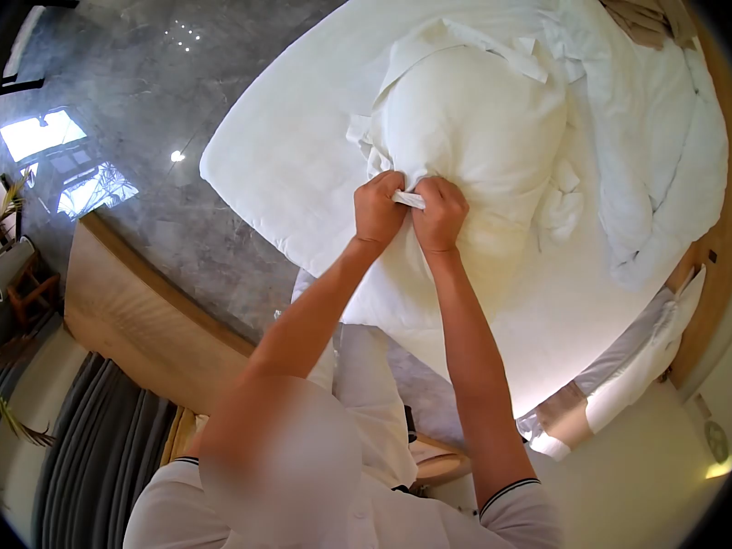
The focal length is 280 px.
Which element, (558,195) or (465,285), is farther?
(558,195)

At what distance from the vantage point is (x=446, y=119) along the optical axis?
1.156ft

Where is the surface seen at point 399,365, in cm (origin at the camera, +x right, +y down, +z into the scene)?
(22.5, 60.5, 179.8)

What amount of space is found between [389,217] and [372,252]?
0.200ft

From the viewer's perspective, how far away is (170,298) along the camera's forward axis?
47.66 inches

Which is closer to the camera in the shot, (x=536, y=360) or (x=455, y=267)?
(x=455, y=267)

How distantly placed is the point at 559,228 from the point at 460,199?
38.5cm

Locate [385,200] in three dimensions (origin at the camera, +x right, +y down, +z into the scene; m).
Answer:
(0.028, -0.105, 0.391)

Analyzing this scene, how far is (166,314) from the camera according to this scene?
117.6 centimetres

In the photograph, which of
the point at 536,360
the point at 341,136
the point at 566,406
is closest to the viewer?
the point at 341,136

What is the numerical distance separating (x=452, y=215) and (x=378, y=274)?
0.632 feet

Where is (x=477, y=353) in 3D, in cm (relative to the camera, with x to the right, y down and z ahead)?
(16.0, 11.3, 36.6)

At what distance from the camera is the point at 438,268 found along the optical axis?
422mm

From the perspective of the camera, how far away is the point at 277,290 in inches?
50.35

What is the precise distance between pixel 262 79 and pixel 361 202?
12.91 inches

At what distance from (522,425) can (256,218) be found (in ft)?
7.554

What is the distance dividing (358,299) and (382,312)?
0.191 feet

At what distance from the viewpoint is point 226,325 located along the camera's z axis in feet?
4.891

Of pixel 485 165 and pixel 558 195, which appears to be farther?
pixel 558 195

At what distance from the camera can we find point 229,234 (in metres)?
1.153

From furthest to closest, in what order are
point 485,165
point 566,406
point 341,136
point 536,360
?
point 566,406 → point 536,360 → point 341,136 → point 485,165

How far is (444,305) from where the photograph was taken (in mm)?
428

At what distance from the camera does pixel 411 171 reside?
0.396 m
